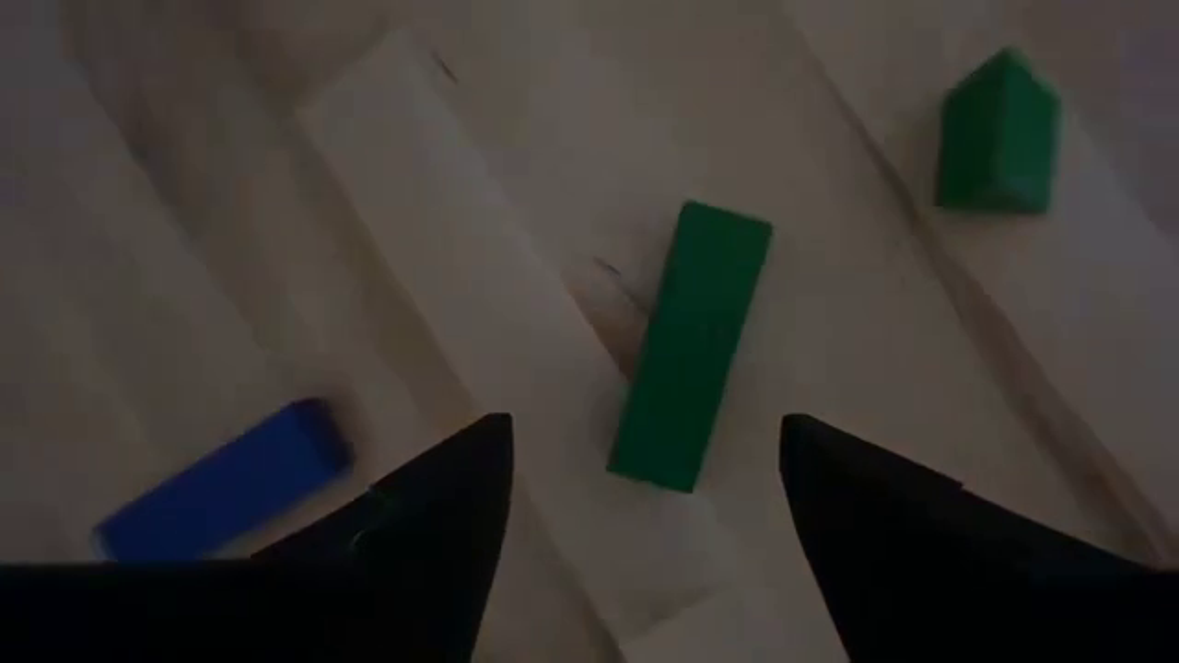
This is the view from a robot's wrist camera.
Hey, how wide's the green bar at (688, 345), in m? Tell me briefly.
About 0.023 metres, judging by the image.
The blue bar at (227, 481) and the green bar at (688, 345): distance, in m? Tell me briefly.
~0.140 metres
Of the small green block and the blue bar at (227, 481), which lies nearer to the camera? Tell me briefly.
The closer one is the small green block.
